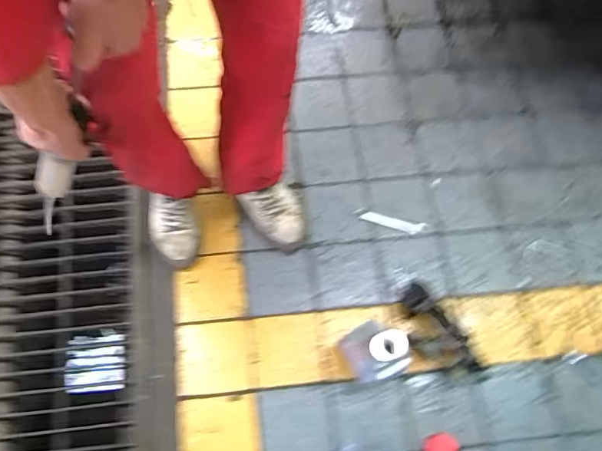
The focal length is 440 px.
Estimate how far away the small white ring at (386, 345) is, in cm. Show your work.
Endpoints: (368, 345), (409, 345)
Physical size: about 6.9 cm
Apparent size = 409 - 368 = 41 px
Depth = focal length * physical size / apparent size = 440 * 6.9 / 41 = 74.0 cm
